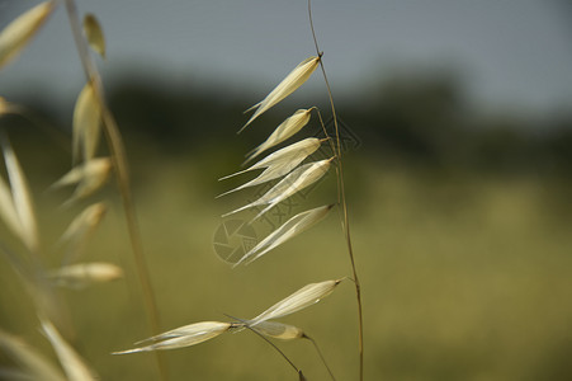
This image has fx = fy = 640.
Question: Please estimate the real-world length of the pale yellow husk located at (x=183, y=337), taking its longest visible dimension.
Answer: Approximately 2.3 cm.

